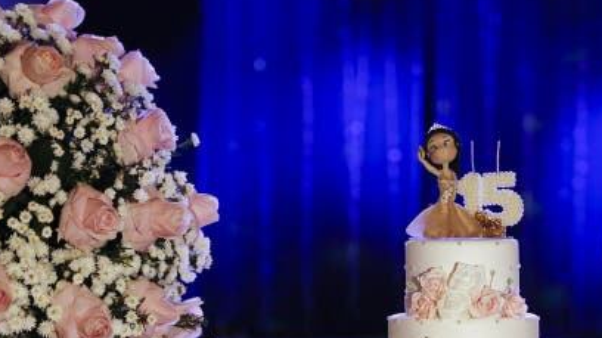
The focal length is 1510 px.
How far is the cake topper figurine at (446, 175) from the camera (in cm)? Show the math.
Edge pixels: (440, 124), (440, 238)
Actual size ≈ 26.8 cm
Size in pixels = 238 - 124 = 114 px
Depth = focal length · actual size / size in pixels = 1510 · 26.8 / 114 = 355.0 cm
